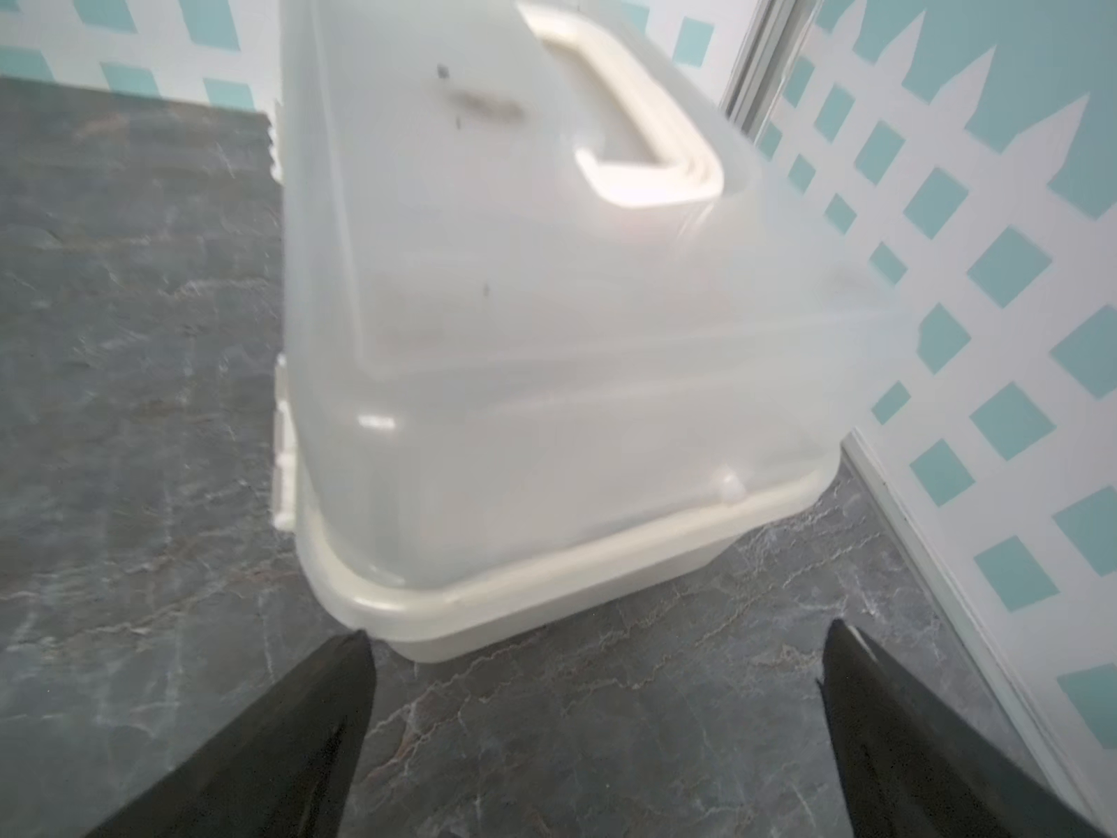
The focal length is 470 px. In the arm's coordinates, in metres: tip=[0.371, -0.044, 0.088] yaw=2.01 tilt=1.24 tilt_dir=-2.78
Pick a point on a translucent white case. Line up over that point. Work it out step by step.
Translucent white case: pixel (546, 327)
Spot straight below the gripper: (537, 752)
Offset right in the image: about -0.020 m
Offset up in the image: about 0.040 m
Image right, in the arm's axes = (cos(yaw), sin(yaw)) = (cos(2.01), sin(2.01)) = (-0.425, 0.905)
Image up, in the arm's axes = (-sin(yaw), cos(yaw)) = (-0.905, -0.425)
Move = offset right * image right + offset up * image up = -0.020 * (-0.425, 0.905) + 0.040 * (-0.905, -0.425) = (-0.028, -0.035) m
New position = tip + move = (0.371, -0.044) + (-0.028, -0.035) = (0.343, -0.079) m
Length of the move = sqrt((-0.028)^2 + (-0.035)^2) = 0.045 m
Lined up before moving (within 0.02 m)? 0.045 >= 0.02, so no
